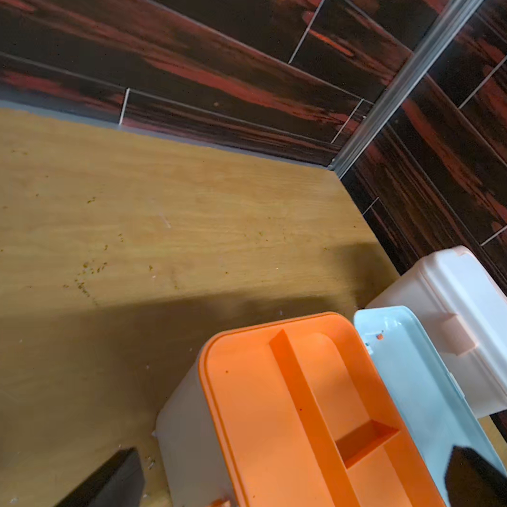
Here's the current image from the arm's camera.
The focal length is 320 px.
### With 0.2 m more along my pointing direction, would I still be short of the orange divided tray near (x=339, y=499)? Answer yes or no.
No

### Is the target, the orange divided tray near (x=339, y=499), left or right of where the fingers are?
Right

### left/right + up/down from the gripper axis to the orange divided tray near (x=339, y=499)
0.035 m right, then 0.133 m down

